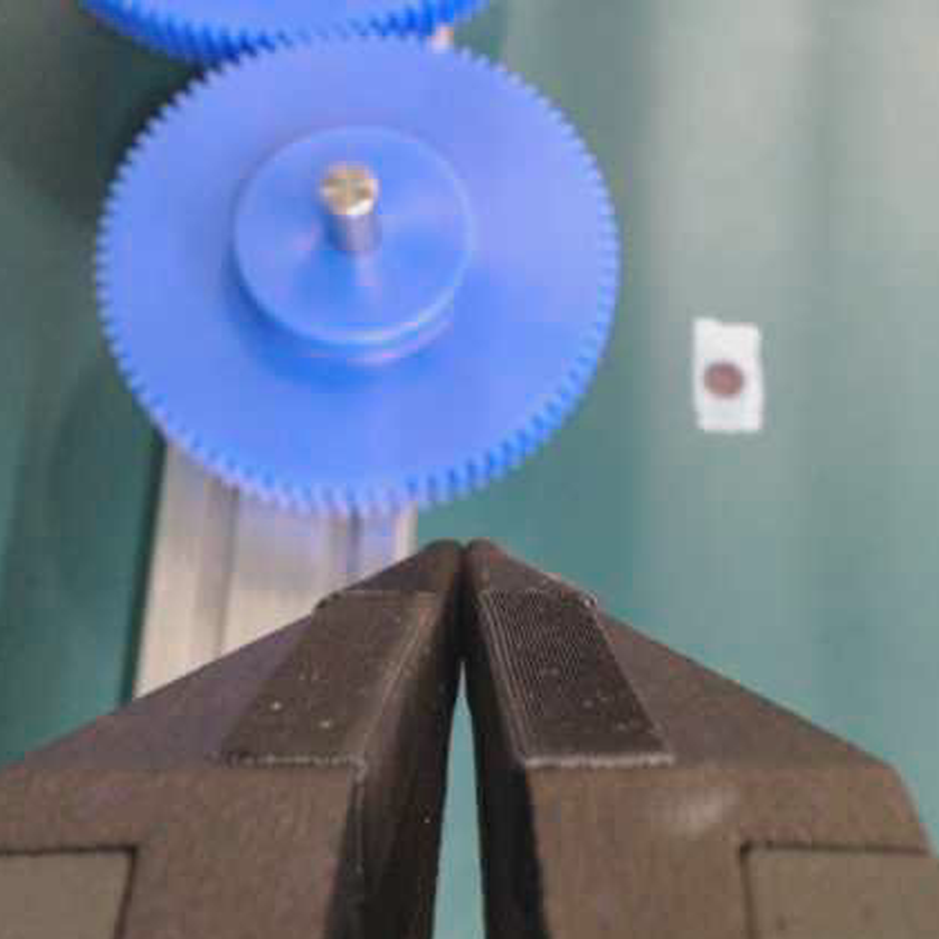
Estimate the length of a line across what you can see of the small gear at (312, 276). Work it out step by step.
True span ~ 12.3 cm
Endpoints: (99, 276), (618, 276)
Span in the image = 618 - 99 = 519 px
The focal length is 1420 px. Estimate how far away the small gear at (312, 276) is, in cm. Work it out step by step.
Distance from the camera = focal length * true span / span in the image = 1420 * 12.3 / 519 = 33.7 cm
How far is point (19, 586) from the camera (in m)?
0.37
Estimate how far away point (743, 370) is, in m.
0.39
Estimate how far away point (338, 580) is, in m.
0.35
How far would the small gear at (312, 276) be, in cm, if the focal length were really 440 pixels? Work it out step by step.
Distance from the camera = focal length * true span / span in the image = 440 * 12.3 / 519 = 10.4 cm
